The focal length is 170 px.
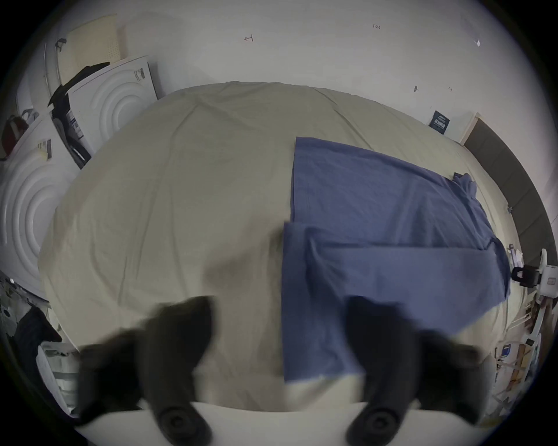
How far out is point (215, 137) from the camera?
0.306 m

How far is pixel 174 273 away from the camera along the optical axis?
0.550ft

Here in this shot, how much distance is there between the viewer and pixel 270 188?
23.6cm

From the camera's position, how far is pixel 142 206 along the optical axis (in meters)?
0.213

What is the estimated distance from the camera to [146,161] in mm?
270

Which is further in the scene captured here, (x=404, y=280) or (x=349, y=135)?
(x=349, y=135)

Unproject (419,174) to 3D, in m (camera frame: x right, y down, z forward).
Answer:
(0.330, -0.115, 0.287)

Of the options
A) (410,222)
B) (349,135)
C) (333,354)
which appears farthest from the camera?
(349,135)

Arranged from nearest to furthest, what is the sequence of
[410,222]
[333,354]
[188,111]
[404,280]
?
[333,354] < [404,280] < [410,222] < [188,111]

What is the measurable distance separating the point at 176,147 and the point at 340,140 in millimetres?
360

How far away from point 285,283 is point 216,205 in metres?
0.138

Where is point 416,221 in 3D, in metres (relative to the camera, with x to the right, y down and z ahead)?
(0.236, -0.004, 0.221)

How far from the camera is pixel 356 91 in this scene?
2.211ft

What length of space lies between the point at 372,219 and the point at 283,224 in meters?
0.131

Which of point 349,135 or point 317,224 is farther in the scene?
point 349,135

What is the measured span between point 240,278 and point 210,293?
3.9cm

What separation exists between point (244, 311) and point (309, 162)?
0.245 meters

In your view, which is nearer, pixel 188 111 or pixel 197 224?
pixel 197 224

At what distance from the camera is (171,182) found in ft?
0.783

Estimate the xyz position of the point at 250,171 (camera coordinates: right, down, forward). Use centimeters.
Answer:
(-4.6, -8.4, 25.3)

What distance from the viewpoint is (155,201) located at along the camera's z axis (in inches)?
8.59

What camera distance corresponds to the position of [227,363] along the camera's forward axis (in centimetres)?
12.3

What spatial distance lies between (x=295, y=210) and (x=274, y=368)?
19.0 cm
